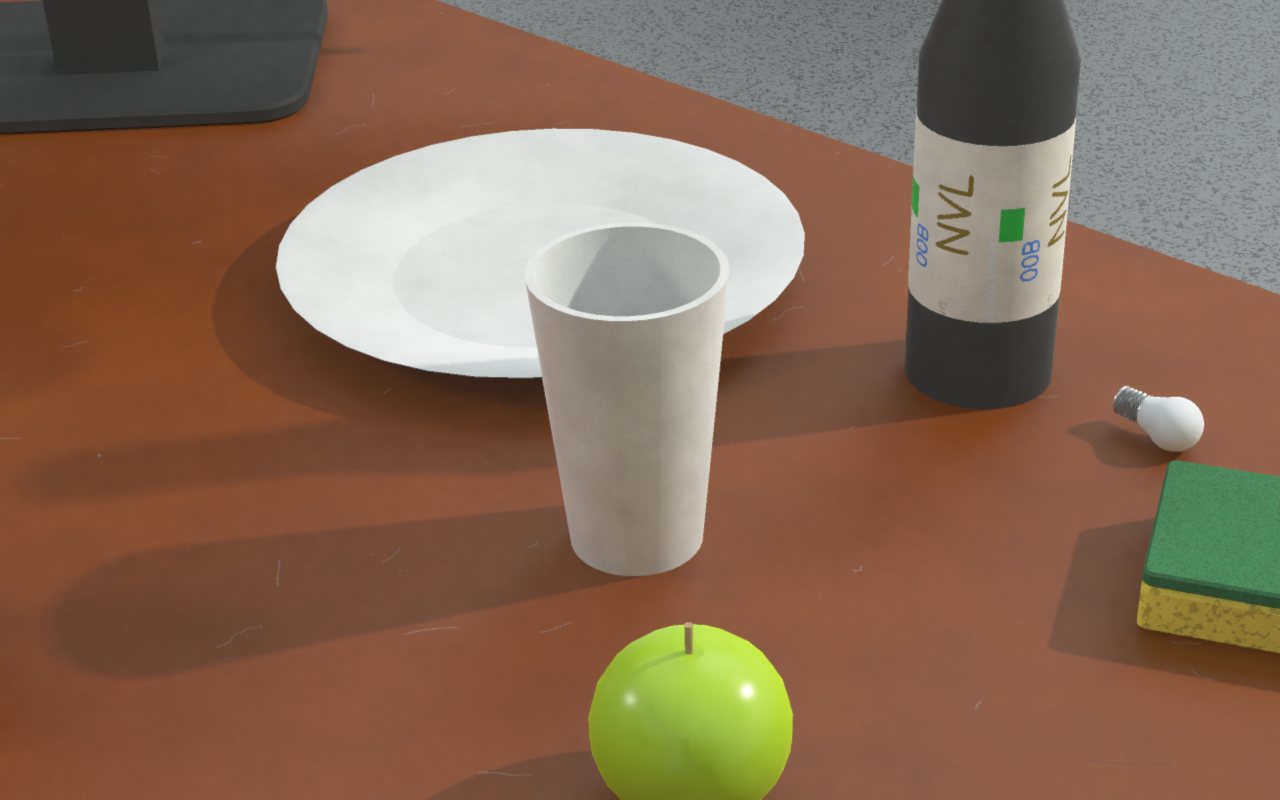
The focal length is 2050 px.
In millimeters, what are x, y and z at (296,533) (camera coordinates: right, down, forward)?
(-127, 49, 759)

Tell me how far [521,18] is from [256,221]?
2.227 meters

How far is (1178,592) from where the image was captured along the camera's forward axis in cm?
68.4

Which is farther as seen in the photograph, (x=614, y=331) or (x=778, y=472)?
(x=778, y=472)

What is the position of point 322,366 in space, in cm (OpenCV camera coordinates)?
(-13.3, -1.4, 86.0)

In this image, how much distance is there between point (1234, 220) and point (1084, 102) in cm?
37.9

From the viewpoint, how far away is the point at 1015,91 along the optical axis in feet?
2.439

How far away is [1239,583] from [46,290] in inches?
21.18

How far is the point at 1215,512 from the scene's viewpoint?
0.710 metres

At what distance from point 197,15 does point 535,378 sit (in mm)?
444

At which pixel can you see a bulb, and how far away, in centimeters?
(1162, 418), 77.6 centimeters

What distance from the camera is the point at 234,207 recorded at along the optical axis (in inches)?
38.89

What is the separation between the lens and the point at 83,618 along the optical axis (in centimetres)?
71.9

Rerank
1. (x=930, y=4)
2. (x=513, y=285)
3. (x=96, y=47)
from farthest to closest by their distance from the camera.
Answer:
1. (x=930, y=4)
2. (x=96, y=47)
3. (x=513, y=285)

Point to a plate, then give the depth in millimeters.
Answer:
(477, 223), 957 millimeters

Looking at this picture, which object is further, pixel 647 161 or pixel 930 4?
pixel 930 4

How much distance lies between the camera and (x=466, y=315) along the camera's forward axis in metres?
0.884

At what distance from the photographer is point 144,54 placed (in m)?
1.103

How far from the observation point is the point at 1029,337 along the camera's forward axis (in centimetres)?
80.3
